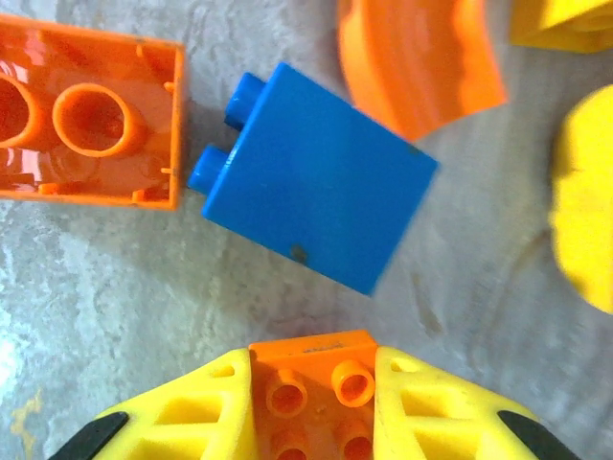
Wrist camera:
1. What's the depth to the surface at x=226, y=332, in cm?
10.5 cm.
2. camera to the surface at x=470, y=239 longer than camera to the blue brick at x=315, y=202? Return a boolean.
True
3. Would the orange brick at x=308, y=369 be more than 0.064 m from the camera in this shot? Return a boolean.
True
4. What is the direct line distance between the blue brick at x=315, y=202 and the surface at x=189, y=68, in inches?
1.9 in.
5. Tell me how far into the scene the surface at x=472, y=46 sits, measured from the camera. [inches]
3.6 in.
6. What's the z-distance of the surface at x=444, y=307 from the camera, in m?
0.121 m.
